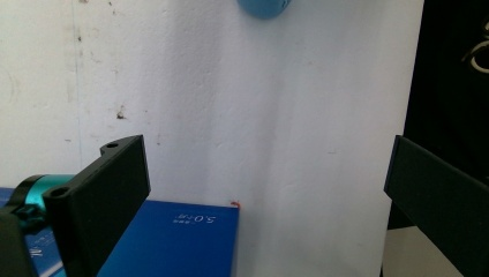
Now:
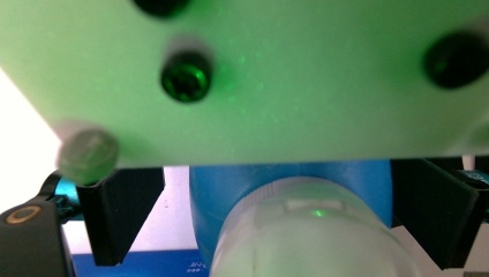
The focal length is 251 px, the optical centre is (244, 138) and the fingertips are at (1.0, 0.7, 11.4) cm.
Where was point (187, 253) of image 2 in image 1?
[174, 205]
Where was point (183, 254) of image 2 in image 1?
[170, 205]
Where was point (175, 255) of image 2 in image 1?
[159, 206]
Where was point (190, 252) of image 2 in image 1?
[179, 205]
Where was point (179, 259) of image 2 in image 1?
[163, 209]
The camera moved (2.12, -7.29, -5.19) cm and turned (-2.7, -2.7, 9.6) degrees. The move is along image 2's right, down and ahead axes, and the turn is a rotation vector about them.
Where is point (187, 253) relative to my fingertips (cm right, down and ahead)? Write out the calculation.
Same point in image 1: (174, 205)
Lens distortion: small
Without the rotation = (174, 205) rotated by (2.7, 2.7, -9.6) degrees = (198, 201)
Disparity in y = 201 - 253 = -52 px
Pixels from centre = 201 - 138 = 63 px
Depth = (focal length × move down - pixels from centre × move ahead) / disparity = (251 × (-7.29) - 63 × (-5.19)) / (-52) = (-1829.79 - (-326.97)) / (-52) = -1502.82 / (-52) = 28.9 cm
Right of the camera = (x - centre x) × depth / focal length = (187 - 244) × 28.9 / 251 = -6.6 cm
Down from the camera = (y - centre y) × depth / focal length = (253 - 138) × 28.9 / 251 = 13.2 cm
Offset = (right, down, depth) - fingertips = (-6.6, 13.2, 28.9) - (1.0, 0.7, 11.4) = (-7.6, 12.5, 17.5) cm
Would the fingertips close on that exact spot? no
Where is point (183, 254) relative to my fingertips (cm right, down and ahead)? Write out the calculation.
Same point in image 1: (170, 205)
Lens distortion: small
Without the rotation = (170, 205) rotated by (2.7, 2.7, -9.6) degrees = (194, 202)
Disparity in y = 202 - 254 = -52 px
Pixels from centre = 202 - 138 = 64 px
Depth = (focal length × move down - pixels from centre × move ahead) / disparity = (251 × (-7.29) - 64 × (-5.19)) / (-52) = (-1829.79 - (-332.16)) / (-52) = -1497.63 / (-52) = 28.8 cm
Right of the camera = (x - centre x) × depth / focal length = (183 - 244) × 28.8 / 251 = -7.0 cm
Down from the camera = (y - centre y) × depth / focal length = (254 - 138) × 28.8 / 251 = 13.3 cm
Offset = (right, down, depth) - fingertips = (-7.0, 13.3, 28.8) - (1.0, 0.7, 11.4) = (-8.0, 12.6, 17.4) cm
Would the fingertips close on that exact spot? no
